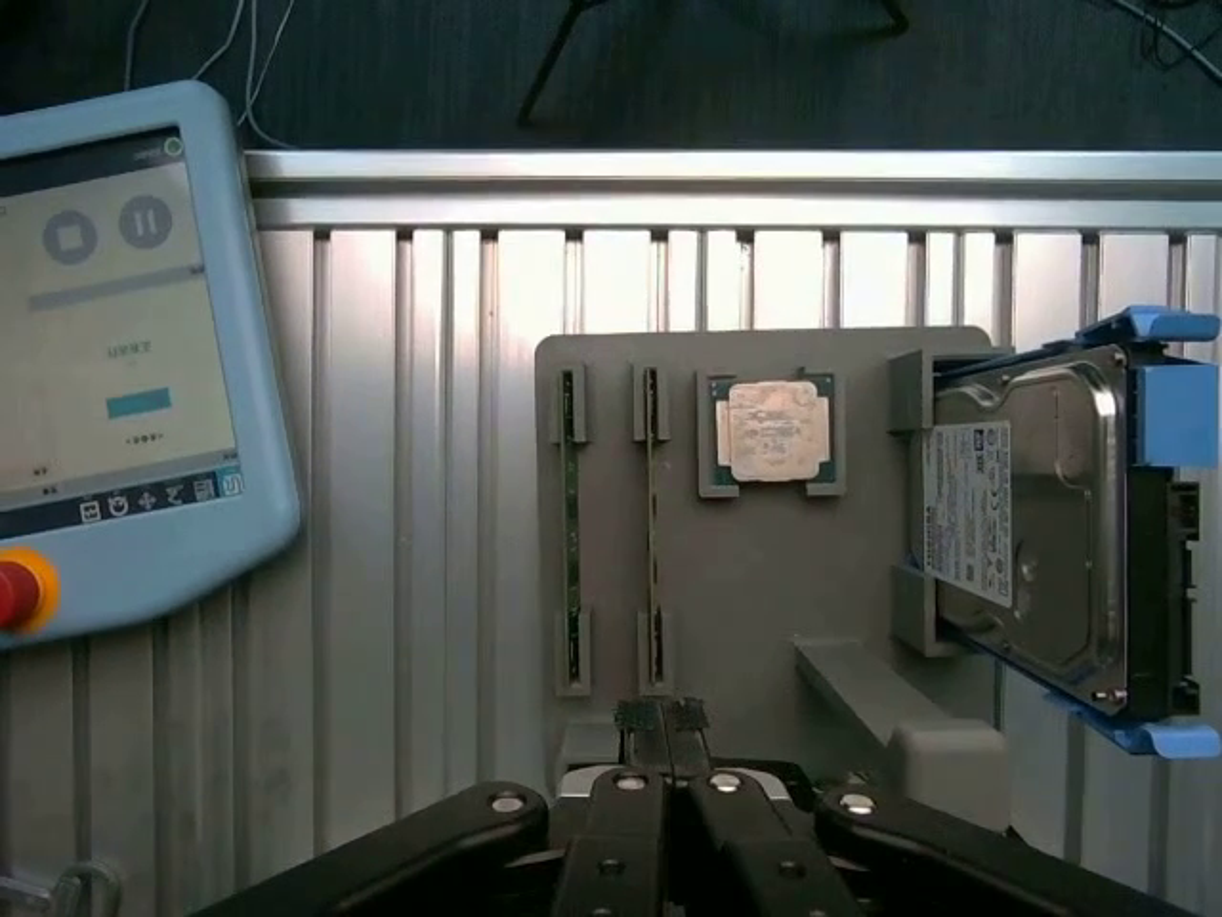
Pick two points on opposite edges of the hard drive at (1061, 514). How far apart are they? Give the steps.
Actual size ≈ 10.2 cm
Edges: (1056, 348), (1068, 694)
Size in pixels = √((1068 - 1056)² + (694 - 348)²) = 346 px
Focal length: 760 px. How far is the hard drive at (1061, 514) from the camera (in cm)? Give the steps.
Depth = focal length × actual size / size in pixels = 760 × 10.2 / 346 = 22.4 cm
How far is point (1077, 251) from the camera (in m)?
0.345
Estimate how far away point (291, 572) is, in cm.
35.6
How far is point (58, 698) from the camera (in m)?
0.361
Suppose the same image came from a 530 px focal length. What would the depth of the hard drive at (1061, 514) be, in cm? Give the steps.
Depth = focal length × actual size / size in pixels = 530 × 10.2 / 346 = 15.6 cm
